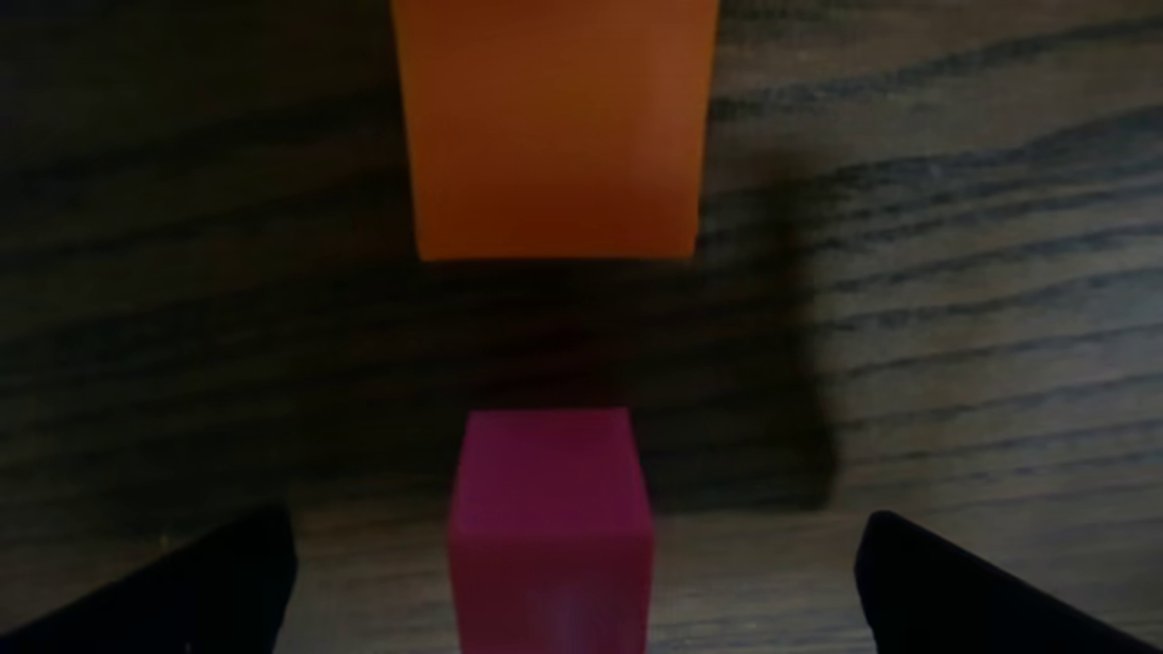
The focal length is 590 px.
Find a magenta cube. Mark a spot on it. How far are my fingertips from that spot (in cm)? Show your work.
Where the fingertips would meet: at (570, 546), depth ≈ 9.6 cm
Magenta cube: at (549, 527), depth ≈ 7.0 cm
Ahead = object depth − fingertip depth = 7.0 − 9.6 = -2.6 cm
Right of the fingertips ≈ -0.3 cm
Down from the fingertips ≈ -1.2 cm
Total distance = √(ahead² + right² + down²) = √((-2.6)² + (-0.3)² + (-1.2)²) = 2.9 cm
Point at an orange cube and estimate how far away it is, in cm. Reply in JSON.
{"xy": [556, 126], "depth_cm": 5.0}
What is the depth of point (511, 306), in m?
0.087
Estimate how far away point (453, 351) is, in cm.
9.0
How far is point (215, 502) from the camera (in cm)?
10.1
